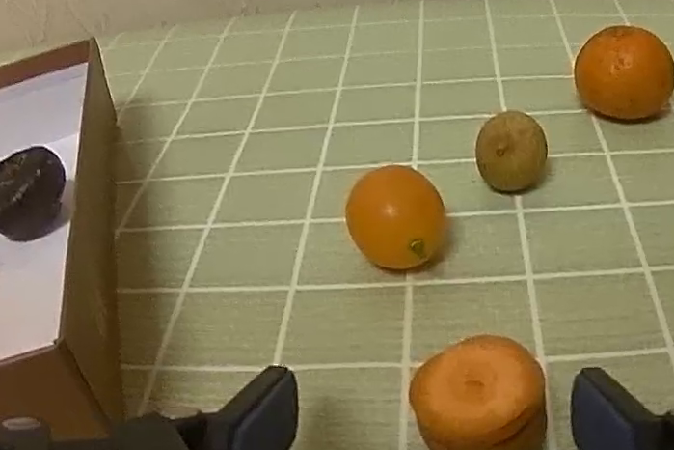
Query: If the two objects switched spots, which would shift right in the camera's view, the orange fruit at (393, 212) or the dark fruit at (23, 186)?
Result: the dark fruit
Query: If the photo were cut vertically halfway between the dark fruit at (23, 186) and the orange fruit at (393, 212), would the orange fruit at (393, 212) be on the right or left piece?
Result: right
